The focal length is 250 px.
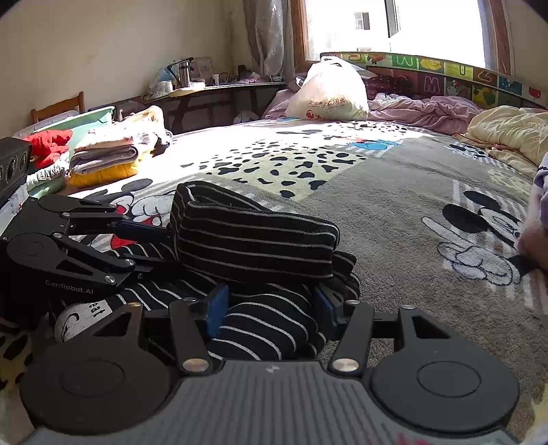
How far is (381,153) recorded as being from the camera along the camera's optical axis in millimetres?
497

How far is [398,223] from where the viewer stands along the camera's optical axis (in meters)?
0.253

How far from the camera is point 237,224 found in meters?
0.144

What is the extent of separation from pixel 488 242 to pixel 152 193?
18.07 inches

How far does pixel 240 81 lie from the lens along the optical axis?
1.590 meters

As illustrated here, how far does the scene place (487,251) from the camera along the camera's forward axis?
0.193m

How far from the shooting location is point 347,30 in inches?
51.67

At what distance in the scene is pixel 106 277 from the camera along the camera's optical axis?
0.430ft

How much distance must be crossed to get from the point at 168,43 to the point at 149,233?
2.106 meters

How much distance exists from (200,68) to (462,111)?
6.394ft

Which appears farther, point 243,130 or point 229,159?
point 243,130

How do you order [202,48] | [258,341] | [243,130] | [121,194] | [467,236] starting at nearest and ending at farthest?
1. [258,341]
2. [467,236]
3. [121,194]
4. [243,130]
5. [202,48]

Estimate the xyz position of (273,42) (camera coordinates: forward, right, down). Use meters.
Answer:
(1.523, 0.022, -1.404)

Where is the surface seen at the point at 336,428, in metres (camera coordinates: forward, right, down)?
(0.037, 0.013, 0.038)

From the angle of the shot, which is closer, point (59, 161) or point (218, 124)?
point (59, 161)

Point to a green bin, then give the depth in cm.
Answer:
(86,118), 96.8 cm

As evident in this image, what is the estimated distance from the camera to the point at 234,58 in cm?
194.0

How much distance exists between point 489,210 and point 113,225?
456mm
